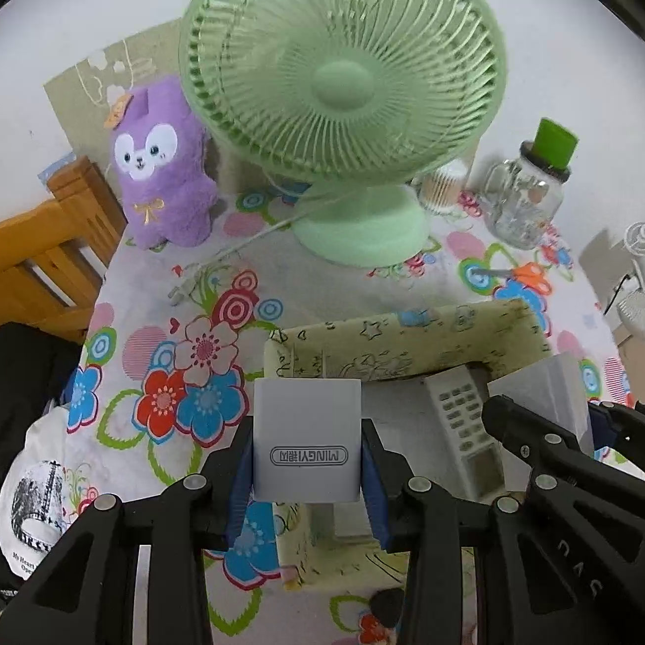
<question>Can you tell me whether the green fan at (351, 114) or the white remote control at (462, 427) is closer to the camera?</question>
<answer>the green fan</answer>
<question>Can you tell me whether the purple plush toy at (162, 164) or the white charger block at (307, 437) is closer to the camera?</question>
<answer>the white charger block</answer>
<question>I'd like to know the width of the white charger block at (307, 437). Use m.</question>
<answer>about 0.037 m</answer>
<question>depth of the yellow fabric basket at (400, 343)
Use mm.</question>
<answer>about 194 mm</answer>
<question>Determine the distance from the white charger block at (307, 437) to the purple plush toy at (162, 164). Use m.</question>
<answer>about 0.326 m</answer>
